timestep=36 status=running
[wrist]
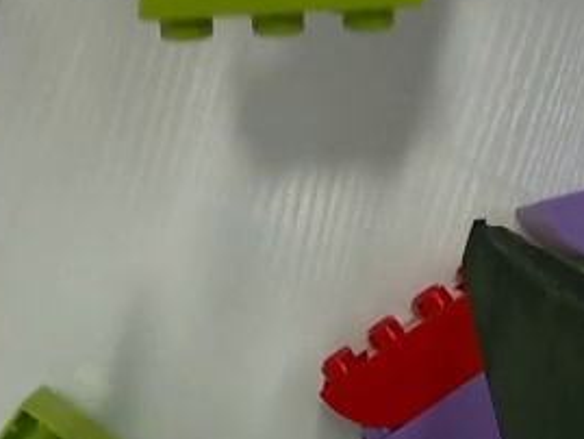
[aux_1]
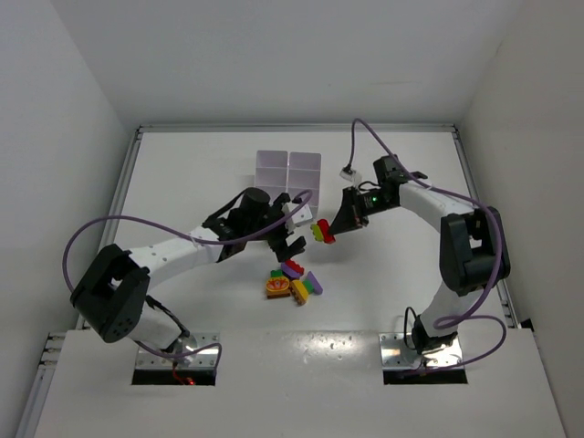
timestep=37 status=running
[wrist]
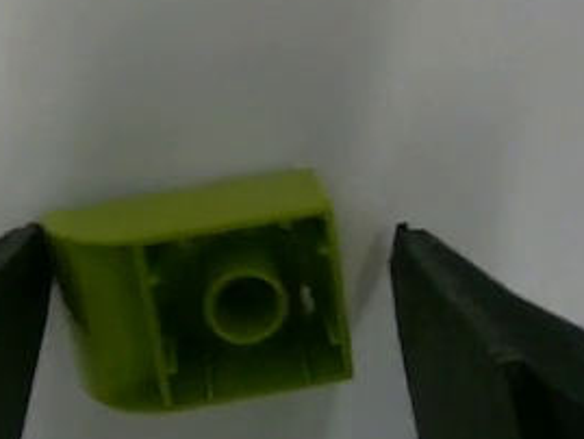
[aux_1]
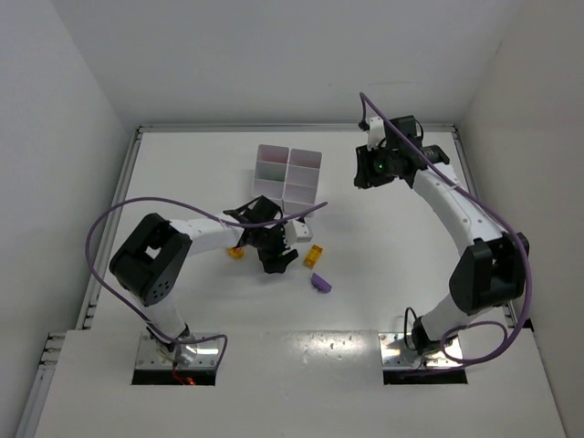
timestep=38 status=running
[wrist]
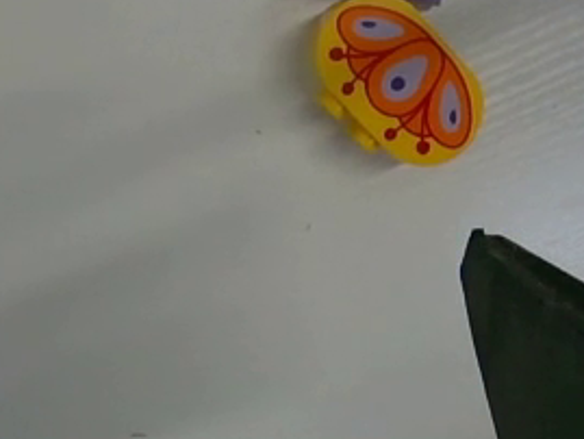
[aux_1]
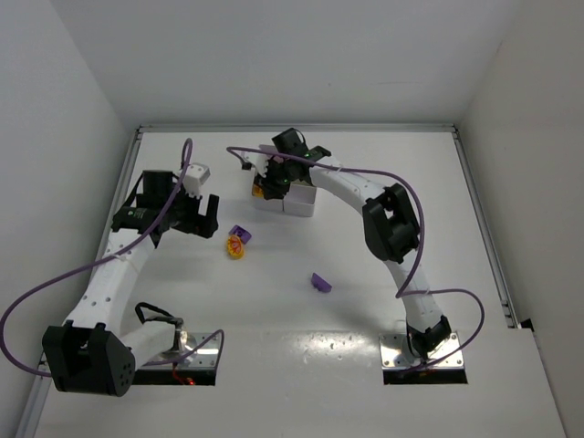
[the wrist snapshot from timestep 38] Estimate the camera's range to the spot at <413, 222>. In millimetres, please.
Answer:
320
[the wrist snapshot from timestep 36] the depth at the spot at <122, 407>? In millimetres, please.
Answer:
266
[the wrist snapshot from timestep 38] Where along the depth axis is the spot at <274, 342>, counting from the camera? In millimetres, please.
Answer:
325
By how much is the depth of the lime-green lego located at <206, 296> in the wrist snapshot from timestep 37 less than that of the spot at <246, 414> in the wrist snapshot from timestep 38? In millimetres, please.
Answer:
196
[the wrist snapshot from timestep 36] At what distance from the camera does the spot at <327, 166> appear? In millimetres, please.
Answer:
265
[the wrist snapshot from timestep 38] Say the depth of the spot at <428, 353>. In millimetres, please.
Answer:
331
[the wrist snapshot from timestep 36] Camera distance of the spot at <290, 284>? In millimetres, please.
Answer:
264
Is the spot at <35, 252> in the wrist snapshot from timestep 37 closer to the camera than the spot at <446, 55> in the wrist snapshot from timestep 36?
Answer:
Yes.
